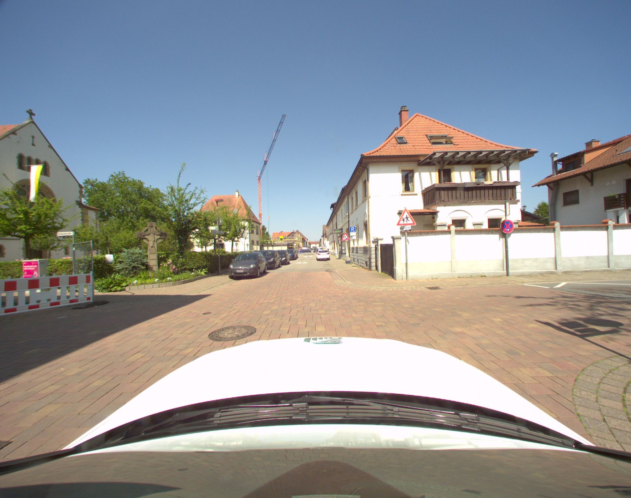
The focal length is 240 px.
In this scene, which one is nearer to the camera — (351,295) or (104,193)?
(351,295)

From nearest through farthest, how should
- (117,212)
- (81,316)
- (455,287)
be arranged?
(81,316)
(455,287)
(117,212)

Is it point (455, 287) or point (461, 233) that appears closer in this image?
point (455, 287)

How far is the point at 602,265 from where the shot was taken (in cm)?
1025

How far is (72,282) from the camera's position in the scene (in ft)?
24.0

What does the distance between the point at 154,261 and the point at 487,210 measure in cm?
1785

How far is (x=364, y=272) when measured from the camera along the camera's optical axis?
13.8m

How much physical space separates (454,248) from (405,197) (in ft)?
17.2

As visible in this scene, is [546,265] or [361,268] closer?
[546,265]

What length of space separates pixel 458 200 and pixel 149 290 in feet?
51.0

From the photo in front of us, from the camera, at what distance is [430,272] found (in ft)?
33.0

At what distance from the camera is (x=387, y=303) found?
20.0ft

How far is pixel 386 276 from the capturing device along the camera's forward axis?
446 inches

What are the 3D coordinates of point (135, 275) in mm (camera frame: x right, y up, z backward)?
(-9039, -1371, -11562)

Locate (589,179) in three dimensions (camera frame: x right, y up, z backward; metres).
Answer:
(22.37, 5.55, -19.56)

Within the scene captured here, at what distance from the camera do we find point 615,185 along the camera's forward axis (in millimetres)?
18113

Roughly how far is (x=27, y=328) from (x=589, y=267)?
18805 millimetres

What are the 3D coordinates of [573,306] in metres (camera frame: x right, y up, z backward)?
(5.56, -1.27, -5.18)

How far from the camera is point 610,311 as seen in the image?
4725mm

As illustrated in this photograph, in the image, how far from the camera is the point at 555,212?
884 inches

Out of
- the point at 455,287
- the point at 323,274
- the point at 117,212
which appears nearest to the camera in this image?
the point at 455,287

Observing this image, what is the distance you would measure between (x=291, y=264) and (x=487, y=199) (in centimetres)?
1842

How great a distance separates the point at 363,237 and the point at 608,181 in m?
20.2
